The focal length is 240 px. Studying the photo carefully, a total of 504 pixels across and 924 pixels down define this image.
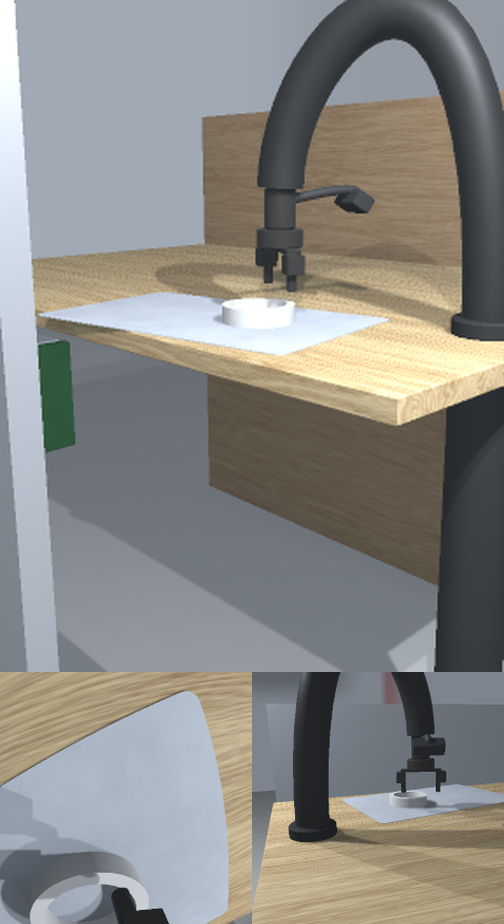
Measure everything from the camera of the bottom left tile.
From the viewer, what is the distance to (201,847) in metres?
0.209

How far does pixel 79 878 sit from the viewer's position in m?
0.154

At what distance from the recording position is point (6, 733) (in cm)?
12.6

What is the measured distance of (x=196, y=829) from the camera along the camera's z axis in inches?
7.80

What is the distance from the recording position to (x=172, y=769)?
0.168 m

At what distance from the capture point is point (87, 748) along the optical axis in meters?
0.145

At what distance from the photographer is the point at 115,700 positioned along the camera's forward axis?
0.139m
